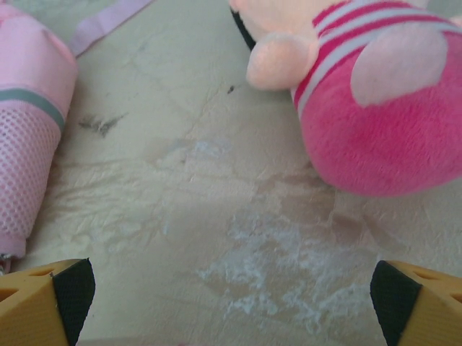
Relative distance to fingertips: is the pink fabric near (98, 25) or the grey-green strip near (23, 95) closer?
The grey-green strip
